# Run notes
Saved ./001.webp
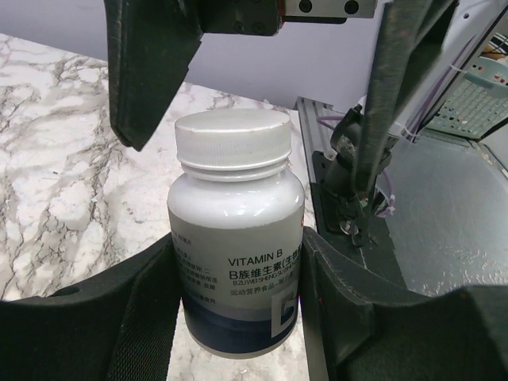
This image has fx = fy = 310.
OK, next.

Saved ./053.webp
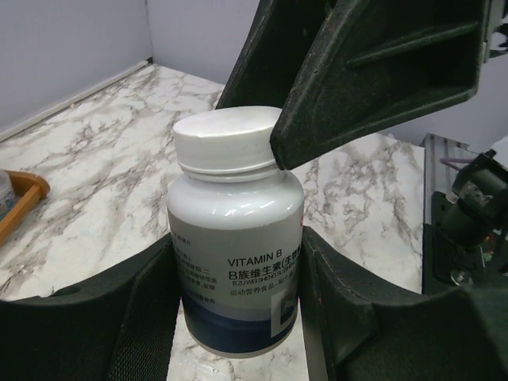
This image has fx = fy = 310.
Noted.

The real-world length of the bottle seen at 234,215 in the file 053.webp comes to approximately 0.090 m.
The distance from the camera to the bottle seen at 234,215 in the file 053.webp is 0.094 m.
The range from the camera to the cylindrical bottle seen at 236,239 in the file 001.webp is 0.096 m.
